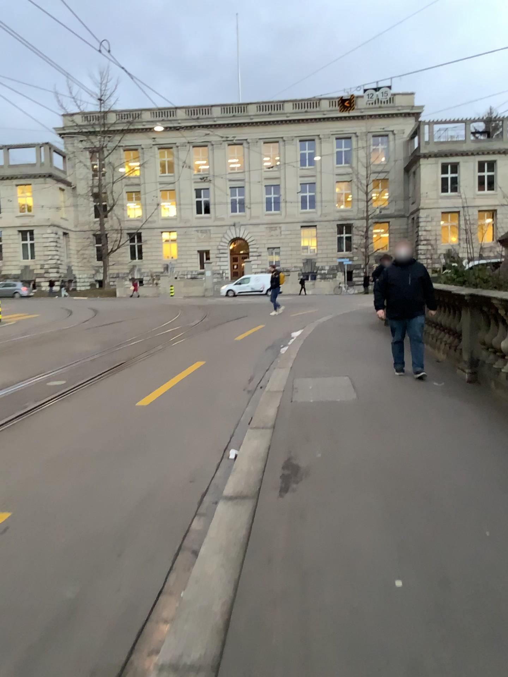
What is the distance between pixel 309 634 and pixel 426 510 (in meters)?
1.31

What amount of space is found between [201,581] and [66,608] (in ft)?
2.10

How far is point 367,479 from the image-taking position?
3.79 m

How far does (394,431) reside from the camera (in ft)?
15.7

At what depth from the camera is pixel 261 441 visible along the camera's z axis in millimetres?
4824

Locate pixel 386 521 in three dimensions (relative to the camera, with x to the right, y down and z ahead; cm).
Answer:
(75, 107, 317)

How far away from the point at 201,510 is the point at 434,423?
2350 millimetres

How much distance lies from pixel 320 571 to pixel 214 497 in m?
1.41

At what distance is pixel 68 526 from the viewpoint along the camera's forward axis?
351cm

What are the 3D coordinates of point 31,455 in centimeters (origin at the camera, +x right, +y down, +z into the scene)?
(-189, 106, 478)

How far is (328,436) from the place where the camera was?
15.6 feet

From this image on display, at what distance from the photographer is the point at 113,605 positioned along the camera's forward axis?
2.66 metres

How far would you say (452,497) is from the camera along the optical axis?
3.44 metres

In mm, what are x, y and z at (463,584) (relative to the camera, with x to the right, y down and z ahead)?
(946, 1141, 2521)

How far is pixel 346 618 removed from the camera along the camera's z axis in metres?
2.32

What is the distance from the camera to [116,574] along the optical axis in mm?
2945
